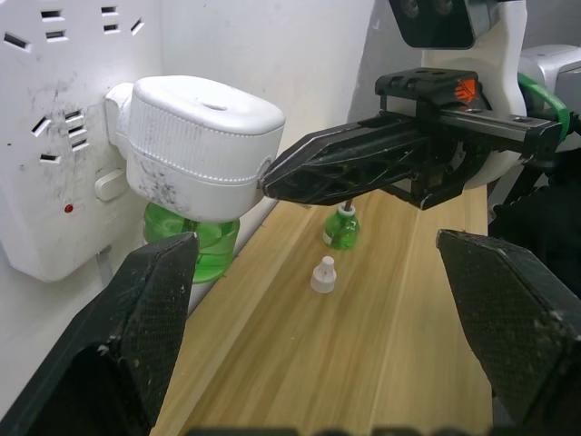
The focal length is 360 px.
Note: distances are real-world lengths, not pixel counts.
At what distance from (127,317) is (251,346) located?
0.940ft

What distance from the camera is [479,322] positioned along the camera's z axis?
0.082 metres

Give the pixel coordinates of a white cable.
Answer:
(107, 266)

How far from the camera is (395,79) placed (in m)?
0.162

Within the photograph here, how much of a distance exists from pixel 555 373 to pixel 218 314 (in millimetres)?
322

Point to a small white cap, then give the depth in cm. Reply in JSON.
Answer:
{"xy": [324, 273], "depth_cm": 37.6}

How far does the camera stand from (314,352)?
32.8 cm

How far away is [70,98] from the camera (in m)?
0.148

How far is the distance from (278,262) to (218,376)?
14.7 centimetres

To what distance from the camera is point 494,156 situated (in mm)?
166

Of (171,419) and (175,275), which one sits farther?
(171,419)

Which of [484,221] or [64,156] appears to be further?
[484,221]

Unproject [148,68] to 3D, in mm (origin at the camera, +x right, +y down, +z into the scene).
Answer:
(-74, -76, 183)

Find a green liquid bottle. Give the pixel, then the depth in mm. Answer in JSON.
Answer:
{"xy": [198, 242], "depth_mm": 101}

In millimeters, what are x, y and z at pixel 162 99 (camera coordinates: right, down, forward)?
(-41, -38, 114)

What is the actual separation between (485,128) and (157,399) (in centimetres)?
13.6

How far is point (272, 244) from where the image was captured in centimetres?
43.7

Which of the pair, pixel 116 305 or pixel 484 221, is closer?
pixel 116 305

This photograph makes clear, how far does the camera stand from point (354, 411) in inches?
11.40

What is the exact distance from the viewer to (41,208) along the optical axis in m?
0.154
